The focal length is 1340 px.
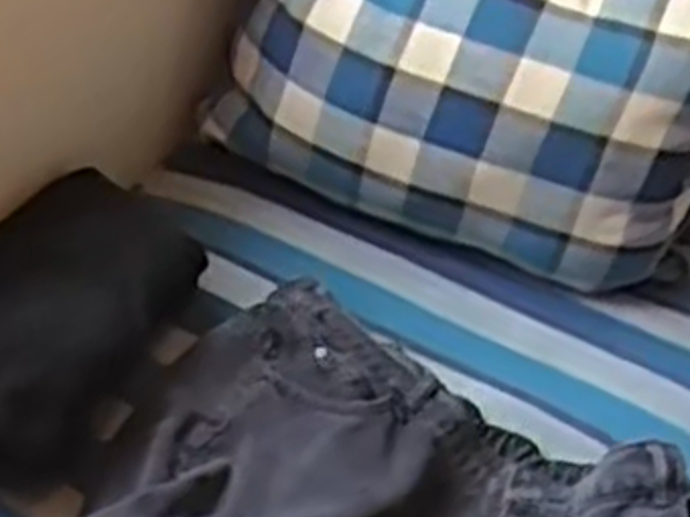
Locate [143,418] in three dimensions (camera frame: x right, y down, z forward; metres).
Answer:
(-0.155, 0.123, 1.025)

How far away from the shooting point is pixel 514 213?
3.691ft

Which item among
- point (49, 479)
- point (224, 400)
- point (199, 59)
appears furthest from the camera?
point (199, 59)

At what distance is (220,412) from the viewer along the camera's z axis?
1042 millimetres

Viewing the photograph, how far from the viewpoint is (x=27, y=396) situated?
2.898 ft

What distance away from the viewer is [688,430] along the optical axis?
3.666 feet

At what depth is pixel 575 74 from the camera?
3.518ft

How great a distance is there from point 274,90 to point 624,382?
383mm

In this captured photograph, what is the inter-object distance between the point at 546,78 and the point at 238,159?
0.286 m

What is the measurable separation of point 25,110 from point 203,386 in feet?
0.907

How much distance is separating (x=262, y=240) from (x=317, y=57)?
0.609 feet

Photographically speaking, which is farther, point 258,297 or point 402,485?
point 258,297

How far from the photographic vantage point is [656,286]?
1.211 metres

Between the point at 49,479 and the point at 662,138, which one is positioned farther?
the point at 662,138

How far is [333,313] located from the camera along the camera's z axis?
1.072m

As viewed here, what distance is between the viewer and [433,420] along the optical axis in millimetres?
1028

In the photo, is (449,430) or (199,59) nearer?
(449,430)

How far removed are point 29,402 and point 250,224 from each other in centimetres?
36.8

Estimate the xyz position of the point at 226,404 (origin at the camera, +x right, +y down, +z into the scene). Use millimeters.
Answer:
(-93, 114, 1049)

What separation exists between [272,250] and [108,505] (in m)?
0.338

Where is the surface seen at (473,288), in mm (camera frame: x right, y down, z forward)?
(111, 26, 1173)

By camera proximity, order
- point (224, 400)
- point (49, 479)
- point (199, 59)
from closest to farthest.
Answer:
point (49, 479), point (224, 400), point (199, 59)

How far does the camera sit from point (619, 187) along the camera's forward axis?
1.101 m
